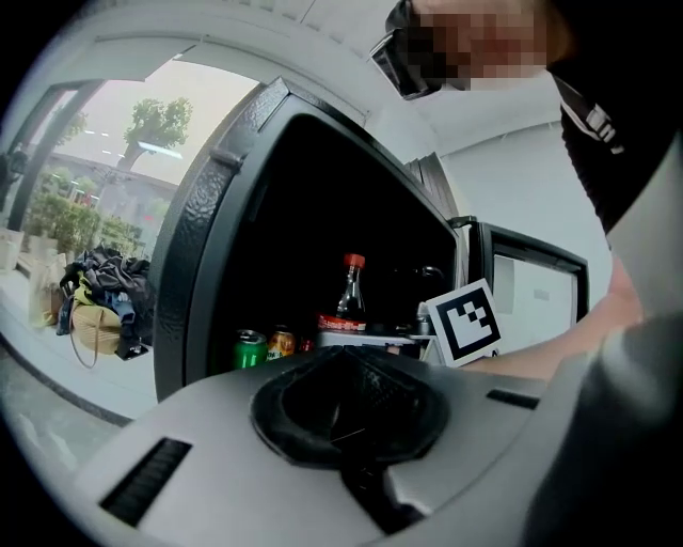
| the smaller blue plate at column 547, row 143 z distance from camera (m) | not found |
